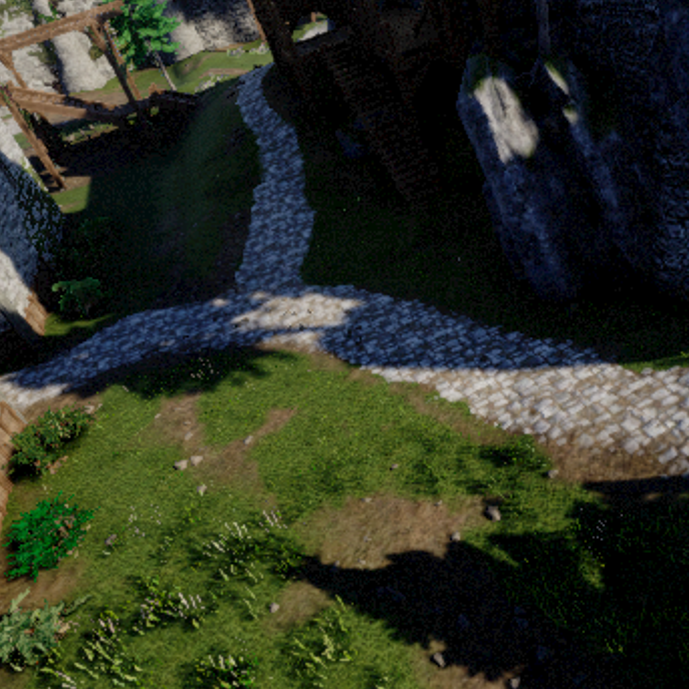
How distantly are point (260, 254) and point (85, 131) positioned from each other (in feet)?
97.3

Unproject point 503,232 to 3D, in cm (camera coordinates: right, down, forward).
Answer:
(476, -331, 1867)

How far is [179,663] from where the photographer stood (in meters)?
12.7

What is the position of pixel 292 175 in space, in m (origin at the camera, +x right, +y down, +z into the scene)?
(-2.11, -7.35, 29.02)

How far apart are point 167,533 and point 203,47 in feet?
190

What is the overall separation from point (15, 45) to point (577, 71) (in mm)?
33353

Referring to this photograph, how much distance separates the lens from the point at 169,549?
15.4 metres

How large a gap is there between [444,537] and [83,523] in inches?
376

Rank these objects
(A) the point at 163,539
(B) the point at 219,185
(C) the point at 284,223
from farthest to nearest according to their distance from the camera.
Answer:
1. (B) the point at 219,185
2. (C) the point at 284,223
3. (A) the point at 163,539

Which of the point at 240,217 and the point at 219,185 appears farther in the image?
the point at 219,185

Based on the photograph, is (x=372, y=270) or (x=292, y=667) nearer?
(x=292, y=667)

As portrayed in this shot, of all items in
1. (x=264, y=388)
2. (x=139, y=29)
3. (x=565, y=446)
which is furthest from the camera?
(x=139, y=29)

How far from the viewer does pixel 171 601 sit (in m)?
13.8

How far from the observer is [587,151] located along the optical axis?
15.8 m

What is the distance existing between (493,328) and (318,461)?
20.3ft

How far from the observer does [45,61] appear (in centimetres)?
6369

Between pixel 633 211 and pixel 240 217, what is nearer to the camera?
pixel 633 211

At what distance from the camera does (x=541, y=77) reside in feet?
54.1

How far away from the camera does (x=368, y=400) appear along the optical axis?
1724 cm

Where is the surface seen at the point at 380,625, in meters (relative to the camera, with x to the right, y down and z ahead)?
(0.71, 5.23, 11.79)

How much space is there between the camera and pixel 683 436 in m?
11.9

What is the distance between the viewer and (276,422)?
1779 cm

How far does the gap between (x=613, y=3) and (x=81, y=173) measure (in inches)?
1419
